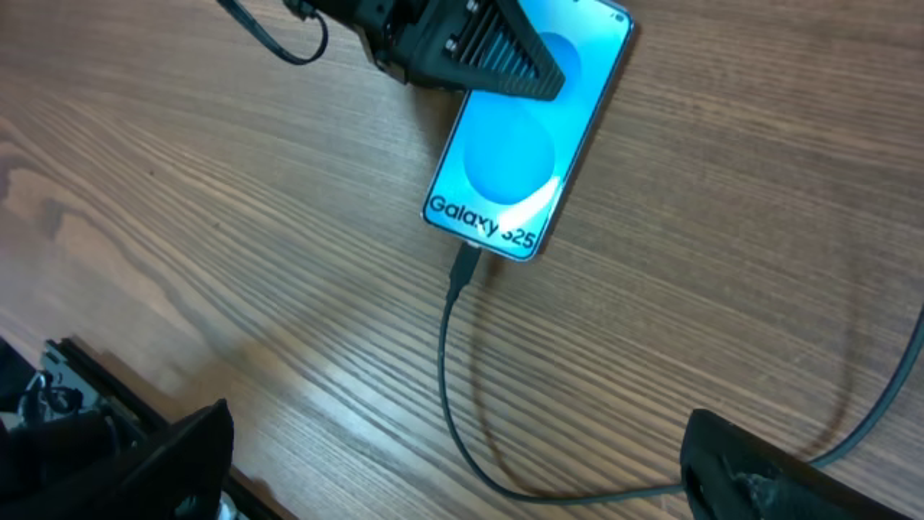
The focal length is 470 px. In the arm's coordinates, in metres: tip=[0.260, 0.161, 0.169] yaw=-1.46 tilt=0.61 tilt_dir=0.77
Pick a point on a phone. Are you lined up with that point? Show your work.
Phone: pixel (517, 139)
Going straight down, the gripper lands at: (587, 335)
Offset right in the image: about -0.037 m
Offset up in the image: about 0.112 m
Image right, in the arm's axes = (cos(yaw), sin(yaw)) = (cos(-1.46), sin(-1.46)) = (0.111, -0.994)
Image up, in the arm's axes = (-sin(yaw), cos(yaw)) = (0.994, 0.111)
Move = offset right * image right + offset up * image up = -0.037 * (0.111, -0.994) + 0.112 * (0.994, 0.111) = (0.107, 0.049) m
Goal = tip + move = (0.260, 0.161) + (0.107, 0.049) = (0.367, 0.210) m
Distance to move = sqrt(0.107^2 + 0.049^2) = 0.118 m
Lined up (within 0.02 m)? 0.118 >= 0.02, so no
